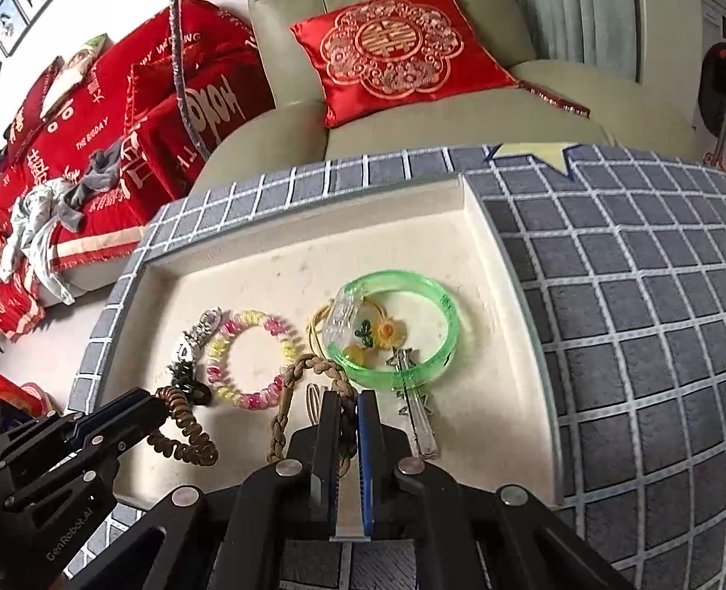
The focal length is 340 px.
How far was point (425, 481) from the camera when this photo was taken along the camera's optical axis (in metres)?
0.070

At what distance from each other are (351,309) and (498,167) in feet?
0.633

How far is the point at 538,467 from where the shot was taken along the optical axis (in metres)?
0.132

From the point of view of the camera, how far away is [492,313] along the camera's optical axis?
0.186 meters

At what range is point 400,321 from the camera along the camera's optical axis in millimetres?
198

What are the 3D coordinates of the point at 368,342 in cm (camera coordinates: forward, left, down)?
(18.2, -0.3, 2.6)

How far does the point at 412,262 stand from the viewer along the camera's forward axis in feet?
0.731

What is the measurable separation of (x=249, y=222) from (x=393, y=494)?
0.229 m

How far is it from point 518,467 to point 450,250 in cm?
14.3

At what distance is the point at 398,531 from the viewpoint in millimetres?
62

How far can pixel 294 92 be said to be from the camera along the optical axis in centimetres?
79.8

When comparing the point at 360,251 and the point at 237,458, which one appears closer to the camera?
the point at 237,458

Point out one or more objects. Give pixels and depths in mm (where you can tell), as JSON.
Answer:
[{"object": "red cushion", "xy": [398, 50], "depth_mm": 562}, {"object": "silver heart bracelet", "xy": [200, 336]}, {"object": "grey grid-pattern cloth", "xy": [654, 328]}, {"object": "silver hairpin", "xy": [418, 409], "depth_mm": 158}, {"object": "brown spiral coil bracelet", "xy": [186, 439]}, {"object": "pink-yellow bead bracelet", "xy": [251, 355]}]

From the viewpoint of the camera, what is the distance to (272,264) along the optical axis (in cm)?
25.6

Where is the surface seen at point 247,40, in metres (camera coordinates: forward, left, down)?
(0.973, 0.429, -1.011)

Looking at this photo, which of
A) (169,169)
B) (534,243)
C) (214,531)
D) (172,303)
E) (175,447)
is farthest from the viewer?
(169,169)

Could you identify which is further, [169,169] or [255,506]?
[169,169]

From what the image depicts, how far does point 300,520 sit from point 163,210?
1.458 ft
